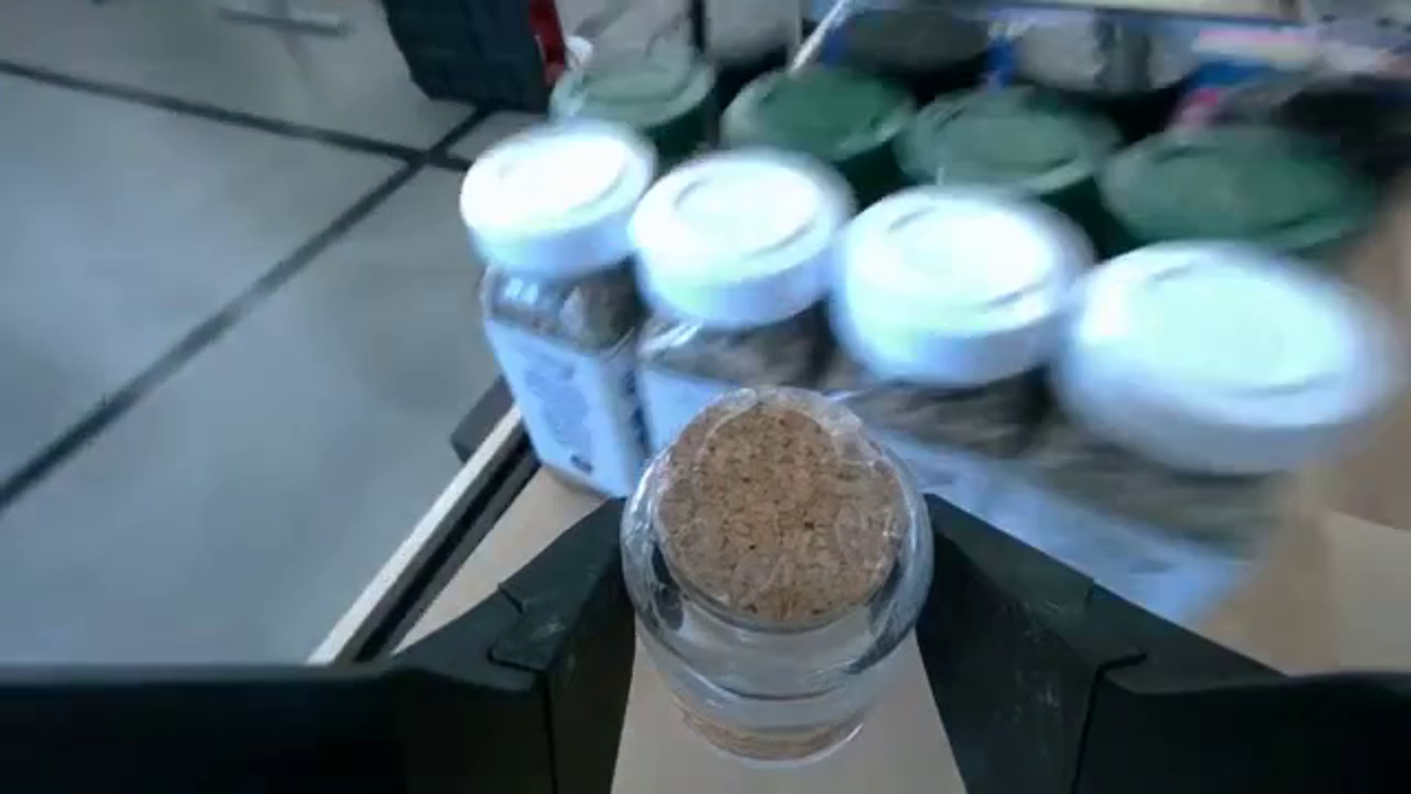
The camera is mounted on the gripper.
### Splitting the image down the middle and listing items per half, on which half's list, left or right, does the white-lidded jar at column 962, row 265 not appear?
Left

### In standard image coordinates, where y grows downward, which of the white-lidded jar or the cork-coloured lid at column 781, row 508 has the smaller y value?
The white-lidded jar

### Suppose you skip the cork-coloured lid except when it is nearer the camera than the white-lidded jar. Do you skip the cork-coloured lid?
No

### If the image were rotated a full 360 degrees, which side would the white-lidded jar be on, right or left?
Right

